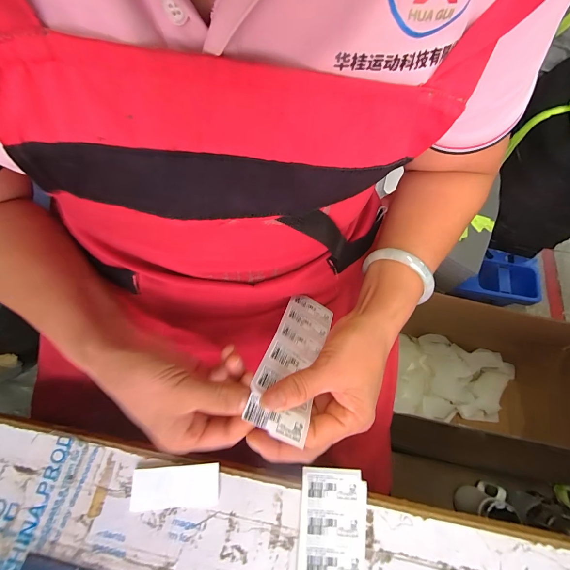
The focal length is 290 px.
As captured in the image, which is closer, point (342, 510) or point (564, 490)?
point (342, 510)

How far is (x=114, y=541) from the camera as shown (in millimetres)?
246

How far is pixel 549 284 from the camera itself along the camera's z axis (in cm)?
111.0

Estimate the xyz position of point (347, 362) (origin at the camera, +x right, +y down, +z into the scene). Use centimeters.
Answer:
(4.6, 5.7, 21.3)

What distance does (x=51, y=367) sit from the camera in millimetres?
376

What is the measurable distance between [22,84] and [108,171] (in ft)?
0.157

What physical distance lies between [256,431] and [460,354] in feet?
3.255

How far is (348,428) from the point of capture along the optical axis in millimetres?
212

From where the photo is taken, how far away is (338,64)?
0.489 feet

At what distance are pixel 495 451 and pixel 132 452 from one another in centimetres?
105.5

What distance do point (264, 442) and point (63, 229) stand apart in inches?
11.03

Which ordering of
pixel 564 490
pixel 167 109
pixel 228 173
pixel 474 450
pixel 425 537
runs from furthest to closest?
pixel 474 450 → pixel 564 490 → pixel 425 537 → pixel 228 173 → pixel 167 109

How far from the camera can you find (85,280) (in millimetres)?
265

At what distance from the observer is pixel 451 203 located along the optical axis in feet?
0.915

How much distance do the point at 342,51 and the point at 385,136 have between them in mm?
60

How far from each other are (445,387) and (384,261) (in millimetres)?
891

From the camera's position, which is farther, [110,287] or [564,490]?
[564,490]

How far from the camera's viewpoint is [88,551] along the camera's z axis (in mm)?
243

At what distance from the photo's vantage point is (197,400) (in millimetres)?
204

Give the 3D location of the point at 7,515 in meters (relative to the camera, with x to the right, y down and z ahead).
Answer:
(-0.244, 0.202, 0.252)

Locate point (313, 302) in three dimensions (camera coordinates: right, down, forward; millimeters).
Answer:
(31, 19, 312)

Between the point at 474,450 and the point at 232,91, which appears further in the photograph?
the point at 474,450

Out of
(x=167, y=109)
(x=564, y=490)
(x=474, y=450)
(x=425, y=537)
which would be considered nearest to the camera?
(x=167, y=109)
